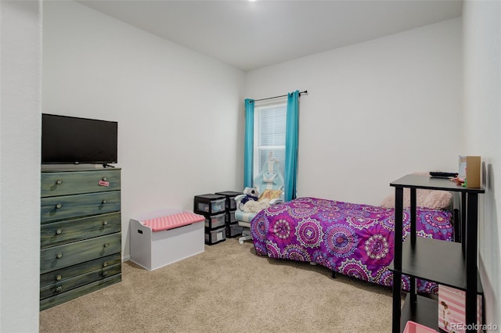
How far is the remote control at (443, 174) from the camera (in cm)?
169.0
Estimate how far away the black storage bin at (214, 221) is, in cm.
359.4
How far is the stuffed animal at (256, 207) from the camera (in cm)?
367.0
